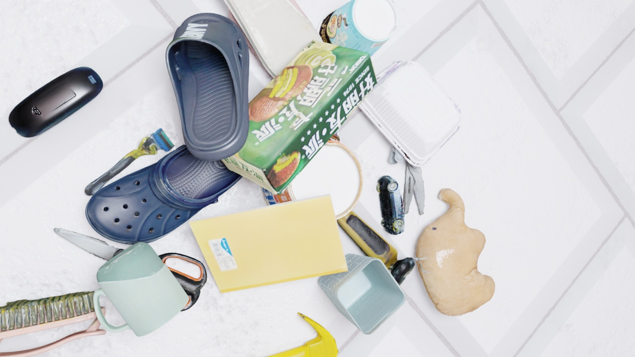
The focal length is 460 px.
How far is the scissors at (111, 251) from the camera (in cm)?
66.9
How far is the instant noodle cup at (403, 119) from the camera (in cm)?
78.4
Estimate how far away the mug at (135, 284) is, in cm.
62.7
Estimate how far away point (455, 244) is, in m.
0.774
